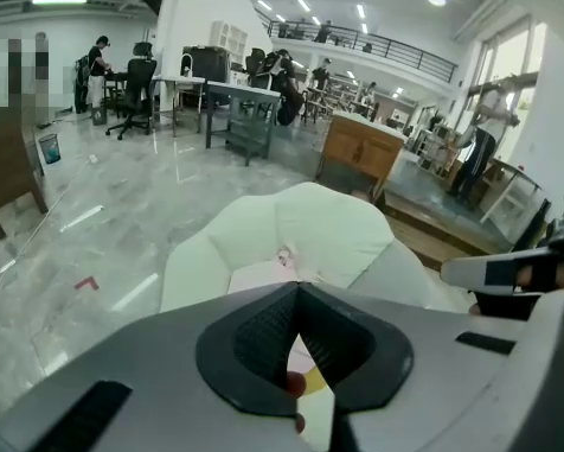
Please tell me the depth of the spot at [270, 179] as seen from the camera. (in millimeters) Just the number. 1626
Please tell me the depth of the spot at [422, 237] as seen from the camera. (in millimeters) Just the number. 1231
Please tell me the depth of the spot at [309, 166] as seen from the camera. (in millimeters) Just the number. 1790
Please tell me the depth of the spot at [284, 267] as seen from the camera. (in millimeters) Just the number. 541
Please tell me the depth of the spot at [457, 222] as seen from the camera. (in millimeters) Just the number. 1334
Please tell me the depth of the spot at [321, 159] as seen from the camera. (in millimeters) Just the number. 1370
